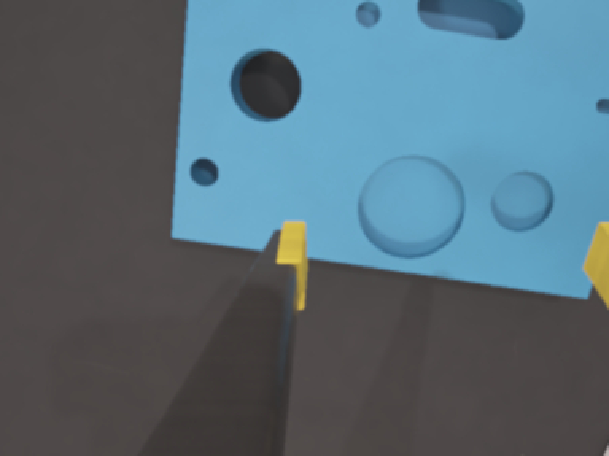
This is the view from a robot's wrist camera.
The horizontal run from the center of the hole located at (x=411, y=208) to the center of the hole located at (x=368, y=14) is 7.1 cm.
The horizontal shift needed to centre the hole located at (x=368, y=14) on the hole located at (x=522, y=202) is 8.9 cm.
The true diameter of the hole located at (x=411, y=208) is 4.1 cm.
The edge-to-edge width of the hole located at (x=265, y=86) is 2.5 cm.
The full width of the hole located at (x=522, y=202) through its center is 2.4 cm.
